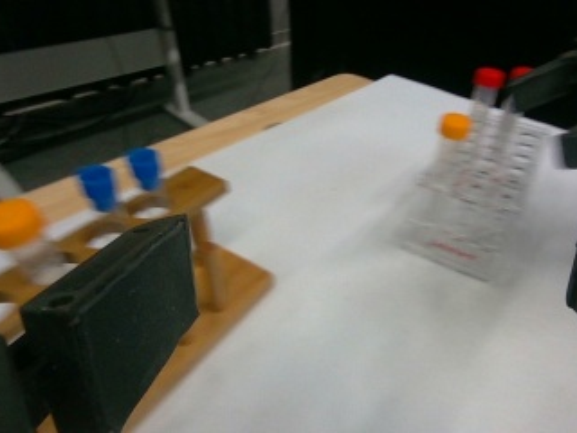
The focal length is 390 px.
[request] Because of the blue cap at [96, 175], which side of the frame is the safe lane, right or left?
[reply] right
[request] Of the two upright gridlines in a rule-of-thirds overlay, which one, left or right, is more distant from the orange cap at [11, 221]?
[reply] right
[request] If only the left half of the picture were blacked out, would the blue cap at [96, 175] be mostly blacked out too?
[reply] yes
